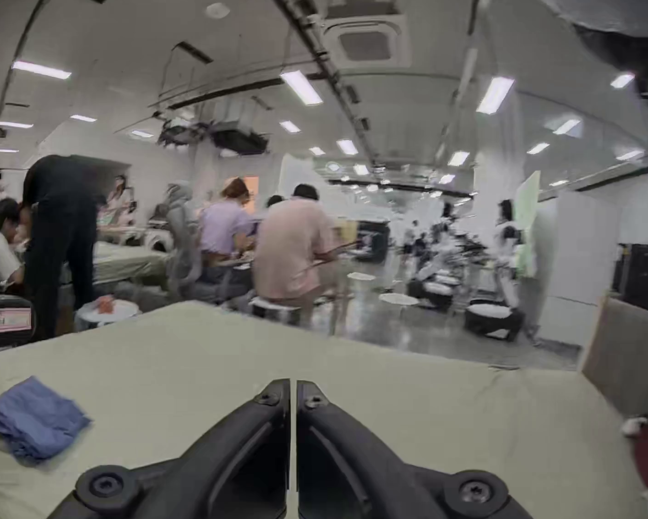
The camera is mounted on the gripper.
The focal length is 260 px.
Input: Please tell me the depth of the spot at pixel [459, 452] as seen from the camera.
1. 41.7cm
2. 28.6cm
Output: 1. 41.7cm
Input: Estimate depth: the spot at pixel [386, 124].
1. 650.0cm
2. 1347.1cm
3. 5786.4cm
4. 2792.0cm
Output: 1. 650.0cm
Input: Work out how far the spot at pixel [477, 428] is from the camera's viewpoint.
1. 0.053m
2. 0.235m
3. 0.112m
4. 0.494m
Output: 4. 0.494m
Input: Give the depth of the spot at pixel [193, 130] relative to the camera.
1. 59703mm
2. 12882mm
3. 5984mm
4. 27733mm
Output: 3. 5984mm
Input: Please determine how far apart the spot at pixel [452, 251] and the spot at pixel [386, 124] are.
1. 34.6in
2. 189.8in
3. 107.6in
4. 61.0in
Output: 2. 189.8in
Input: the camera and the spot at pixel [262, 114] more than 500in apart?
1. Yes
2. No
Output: 2. No
